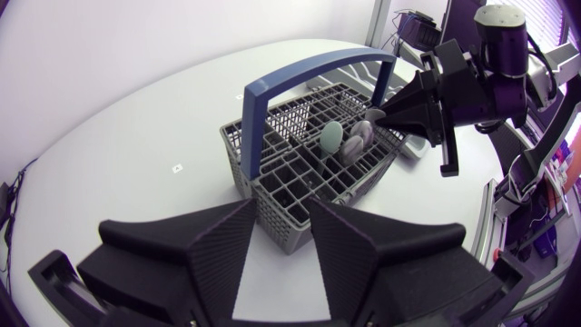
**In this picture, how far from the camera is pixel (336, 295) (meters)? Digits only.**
0.065

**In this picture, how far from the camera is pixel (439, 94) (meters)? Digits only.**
0.168

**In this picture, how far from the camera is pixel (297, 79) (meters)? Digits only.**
0.139

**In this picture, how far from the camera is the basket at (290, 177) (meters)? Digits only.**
0.200

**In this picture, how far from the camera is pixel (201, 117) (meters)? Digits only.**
0.424

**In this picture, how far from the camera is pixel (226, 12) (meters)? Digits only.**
0.558

